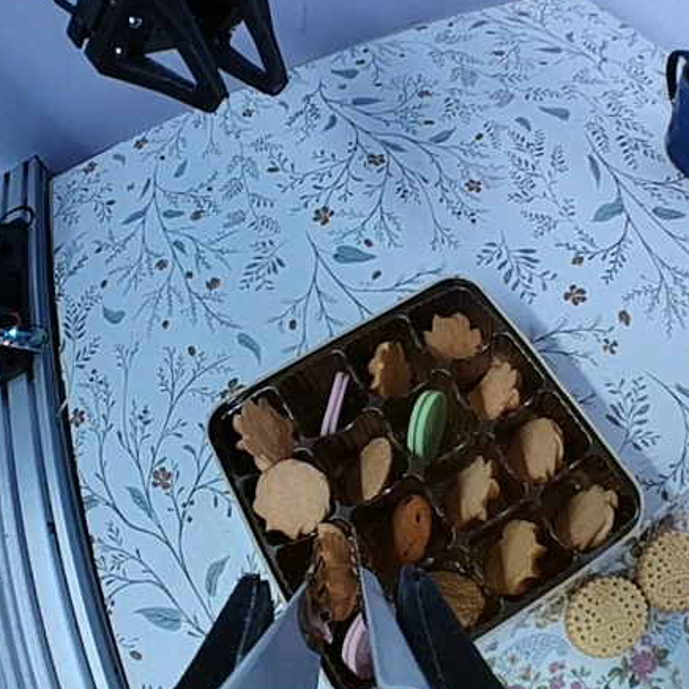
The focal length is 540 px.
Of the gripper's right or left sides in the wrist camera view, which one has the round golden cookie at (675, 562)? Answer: right
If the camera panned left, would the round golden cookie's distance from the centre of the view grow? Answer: yes
